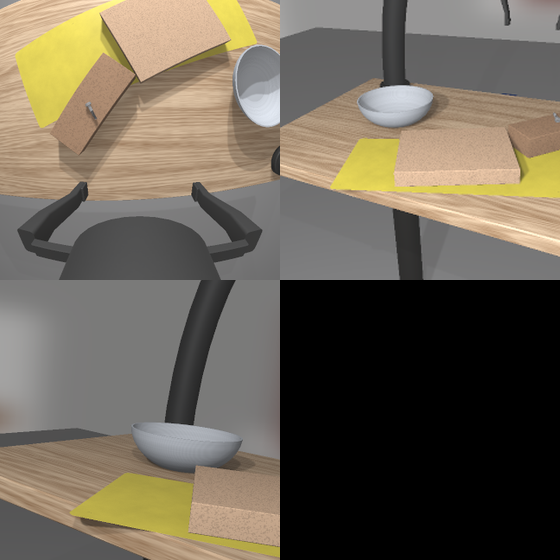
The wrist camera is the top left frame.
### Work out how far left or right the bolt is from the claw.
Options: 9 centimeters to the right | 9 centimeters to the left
9 centimeters to the left

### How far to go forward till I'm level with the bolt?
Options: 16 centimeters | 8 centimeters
16 centimeters

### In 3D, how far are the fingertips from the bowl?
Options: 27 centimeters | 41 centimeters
41 centimeters

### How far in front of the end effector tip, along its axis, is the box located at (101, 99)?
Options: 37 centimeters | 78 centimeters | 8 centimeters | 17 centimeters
17 centimeters

